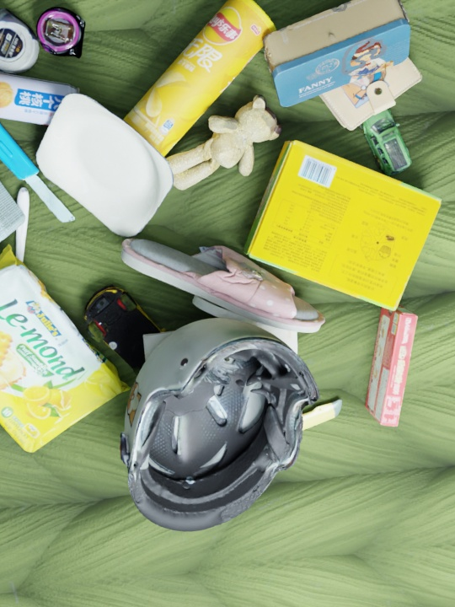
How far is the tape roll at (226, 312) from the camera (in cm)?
99.7
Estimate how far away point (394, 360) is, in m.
1.022
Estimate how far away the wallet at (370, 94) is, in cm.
97.5
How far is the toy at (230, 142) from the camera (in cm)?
97.3
